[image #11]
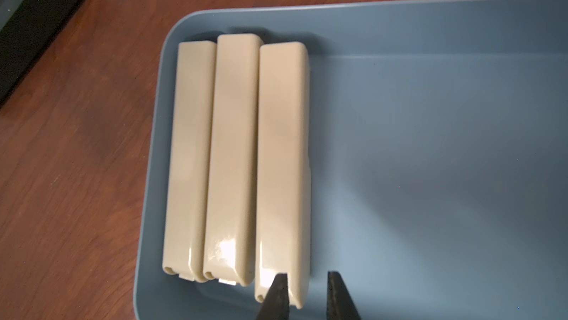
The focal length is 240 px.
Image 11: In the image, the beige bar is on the left.
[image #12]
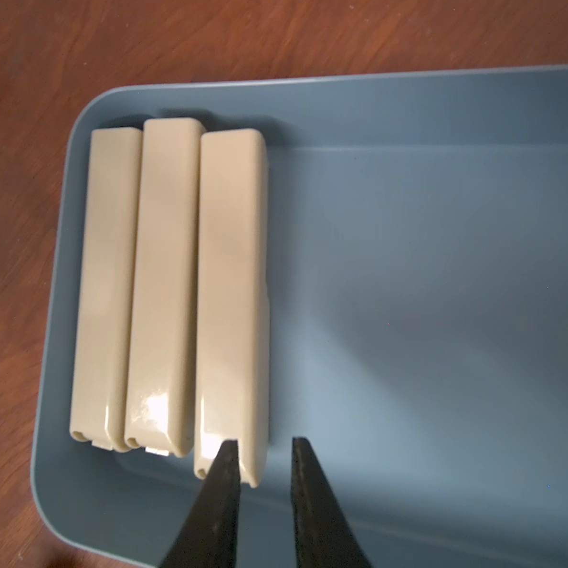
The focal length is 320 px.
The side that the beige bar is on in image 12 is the left.
